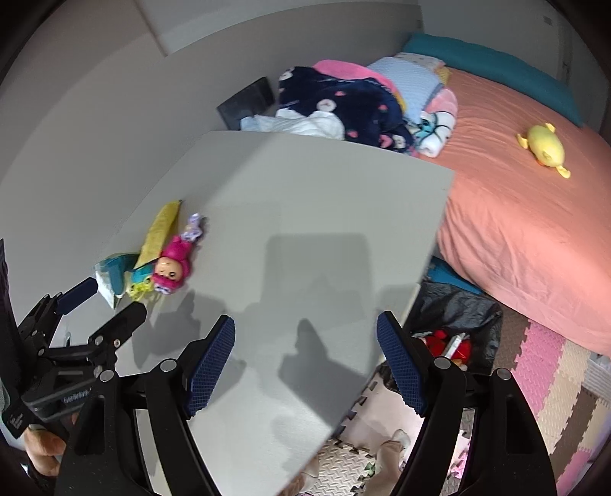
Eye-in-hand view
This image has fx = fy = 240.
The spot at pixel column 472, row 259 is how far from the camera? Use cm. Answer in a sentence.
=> It's about 64.1 cm away.
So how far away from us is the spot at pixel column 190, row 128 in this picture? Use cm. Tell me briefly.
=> 40.1 cm or so.
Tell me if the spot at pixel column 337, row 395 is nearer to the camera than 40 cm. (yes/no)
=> yes
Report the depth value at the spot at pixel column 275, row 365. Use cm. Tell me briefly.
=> Close to 17.7 cm.
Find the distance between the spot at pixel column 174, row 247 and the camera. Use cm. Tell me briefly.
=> Roughly 23.5 cm from the viewpoint.
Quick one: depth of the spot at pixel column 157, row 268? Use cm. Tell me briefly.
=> Depth: 21.8 cm.
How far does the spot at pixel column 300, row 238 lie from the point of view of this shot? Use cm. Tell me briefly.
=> Looks like 23.1 cm.
